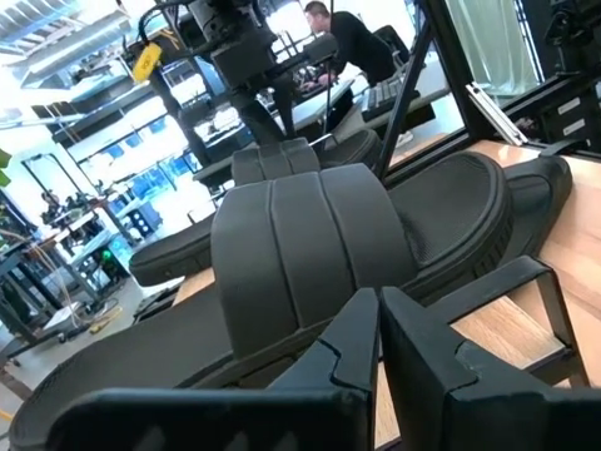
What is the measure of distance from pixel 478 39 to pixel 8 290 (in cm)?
498.0

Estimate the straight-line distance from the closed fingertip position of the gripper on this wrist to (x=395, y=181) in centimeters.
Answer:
67.1

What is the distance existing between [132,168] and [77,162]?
0.589m

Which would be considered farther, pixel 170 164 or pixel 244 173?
pixel 170 164

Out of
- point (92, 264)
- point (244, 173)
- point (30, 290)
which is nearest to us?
point (244, 173)

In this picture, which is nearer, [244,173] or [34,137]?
[244,173]

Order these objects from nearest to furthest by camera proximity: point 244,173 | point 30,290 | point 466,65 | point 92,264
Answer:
1. point 244,173
2. point 466,65
3. point 30,290
4. point 92,264

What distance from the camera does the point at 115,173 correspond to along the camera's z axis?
5.045 meters

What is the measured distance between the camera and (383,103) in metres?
1.047

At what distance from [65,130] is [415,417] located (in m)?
5.656

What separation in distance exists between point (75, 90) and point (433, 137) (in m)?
5.165

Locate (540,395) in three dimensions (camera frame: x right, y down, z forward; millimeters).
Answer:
(23, 16, 36)

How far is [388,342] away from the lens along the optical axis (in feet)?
0.299

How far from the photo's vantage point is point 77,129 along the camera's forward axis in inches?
194.20

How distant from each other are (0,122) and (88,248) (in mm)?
1644

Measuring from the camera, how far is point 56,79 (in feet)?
15.963

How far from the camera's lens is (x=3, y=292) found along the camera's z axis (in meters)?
3.976

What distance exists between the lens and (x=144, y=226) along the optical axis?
5.134m

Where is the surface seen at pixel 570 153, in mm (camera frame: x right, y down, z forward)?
(378, -101, 534)

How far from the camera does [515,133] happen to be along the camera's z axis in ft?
2.160

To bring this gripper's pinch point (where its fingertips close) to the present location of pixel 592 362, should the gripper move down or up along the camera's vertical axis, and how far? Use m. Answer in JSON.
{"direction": "down", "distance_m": 0.076}

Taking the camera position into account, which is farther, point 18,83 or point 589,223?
point 18,83

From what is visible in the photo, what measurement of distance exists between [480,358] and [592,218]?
429 millimetres

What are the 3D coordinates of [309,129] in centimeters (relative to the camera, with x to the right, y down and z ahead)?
(2.8, -25.6, 109.0)

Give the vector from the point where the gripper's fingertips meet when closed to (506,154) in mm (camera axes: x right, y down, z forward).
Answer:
(317, -136, 526)

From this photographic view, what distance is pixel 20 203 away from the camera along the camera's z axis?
15.348 feet

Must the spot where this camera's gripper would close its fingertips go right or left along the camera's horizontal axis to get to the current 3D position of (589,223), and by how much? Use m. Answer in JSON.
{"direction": "right", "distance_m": 0.277}
